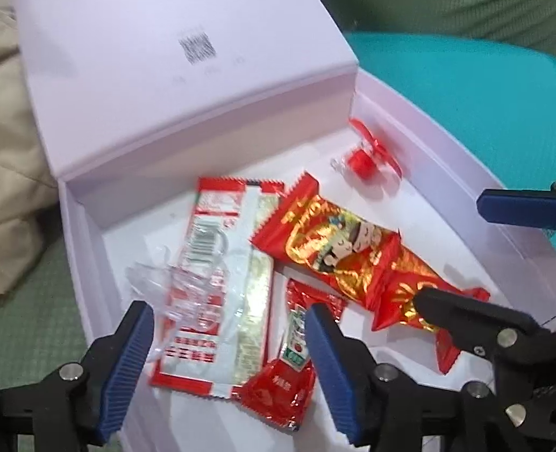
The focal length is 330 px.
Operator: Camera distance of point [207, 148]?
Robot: 8.0 inches.
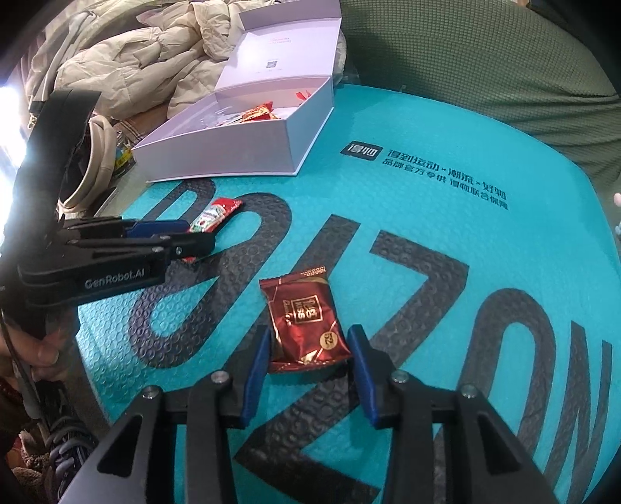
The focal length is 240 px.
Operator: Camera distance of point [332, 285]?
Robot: 5.9 inches.
